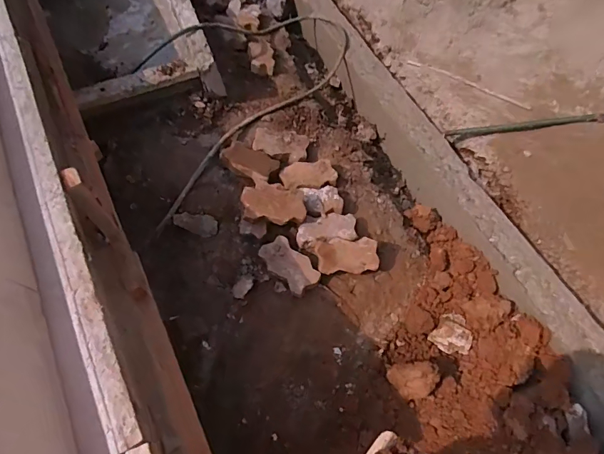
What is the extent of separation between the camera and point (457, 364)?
1332 mm

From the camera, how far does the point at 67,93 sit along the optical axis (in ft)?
4.665

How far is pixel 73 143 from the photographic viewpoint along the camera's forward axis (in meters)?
1.300

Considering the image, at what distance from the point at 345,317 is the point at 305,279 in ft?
0.601

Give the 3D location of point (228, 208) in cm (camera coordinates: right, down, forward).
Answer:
(-27.1, -6.9, 150.5)

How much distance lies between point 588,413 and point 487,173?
2.987 ft

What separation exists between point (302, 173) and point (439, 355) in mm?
810

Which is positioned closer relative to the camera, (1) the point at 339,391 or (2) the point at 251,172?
(1) the point at 339,391

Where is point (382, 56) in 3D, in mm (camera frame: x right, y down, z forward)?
(396, -836, 1986)

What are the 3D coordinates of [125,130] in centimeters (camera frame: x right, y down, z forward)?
(-66.9, -36.3, 155.5)

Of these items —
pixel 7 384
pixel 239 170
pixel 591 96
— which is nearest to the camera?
pixel 7 384

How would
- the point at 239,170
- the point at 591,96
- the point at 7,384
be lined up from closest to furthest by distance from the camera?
the point at 7,384, the point at 239,170, the point at 591,96

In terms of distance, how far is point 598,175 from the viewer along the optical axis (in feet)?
5.310

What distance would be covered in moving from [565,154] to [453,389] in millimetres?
1100

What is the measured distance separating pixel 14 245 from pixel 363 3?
1.982 m

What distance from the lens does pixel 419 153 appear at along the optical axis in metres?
1.698

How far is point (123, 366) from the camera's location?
74.8cm

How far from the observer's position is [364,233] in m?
1.517

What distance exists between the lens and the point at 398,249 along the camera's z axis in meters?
1.514

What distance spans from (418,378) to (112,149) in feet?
4.449

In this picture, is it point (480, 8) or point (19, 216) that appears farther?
point (480, 8)

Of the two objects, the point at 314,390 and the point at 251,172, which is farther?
the point at 251,172

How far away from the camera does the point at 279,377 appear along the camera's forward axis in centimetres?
128.7
